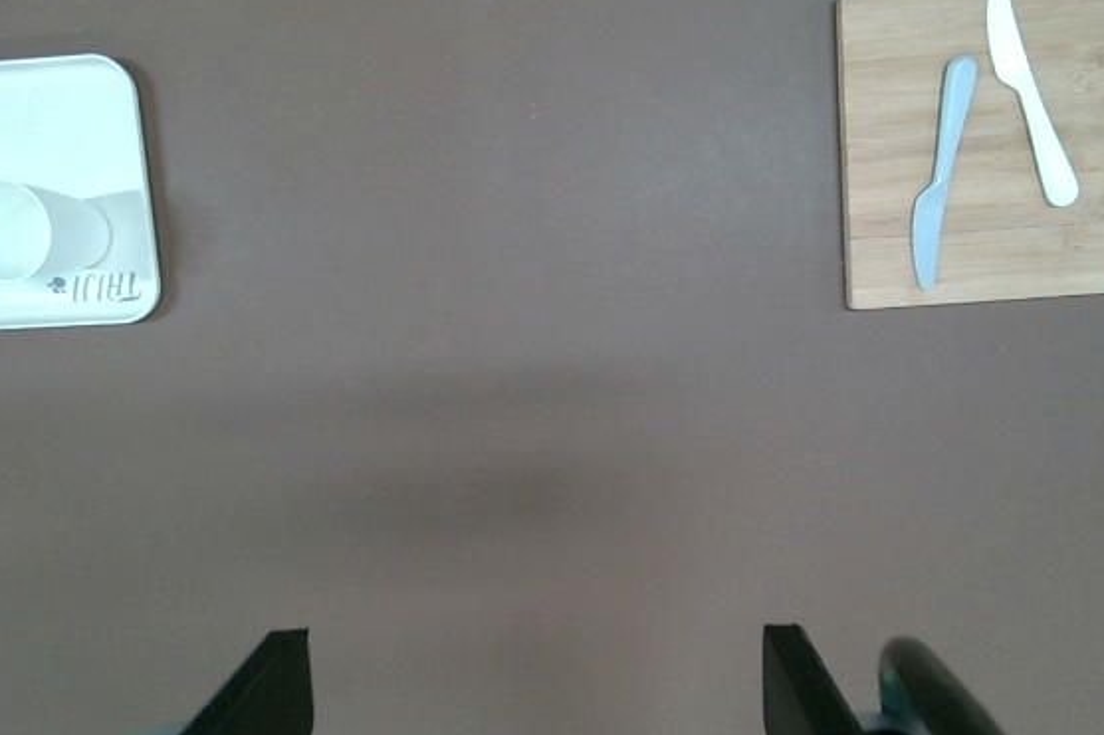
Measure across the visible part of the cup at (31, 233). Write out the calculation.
Real span ~ 6.7 cm
Edges: (31, 187), (31, 276)
Span in the image = 276 - 187 = 89 px
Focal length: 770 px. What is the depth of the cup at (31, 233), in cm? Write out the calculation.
Depth = focal length * real span / span in the image = 770 * 6.7 / 89 = 58.0 cm
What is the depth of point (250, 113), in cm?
62.6
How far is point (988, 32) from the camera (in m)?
0.568
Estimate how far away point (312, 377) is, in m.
0.651
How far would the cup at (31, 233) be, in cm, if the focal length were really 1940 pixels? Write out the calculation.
Depth = focal length * real span / span in the image = 1940 * 6.7 / 89 = 146.0 cm
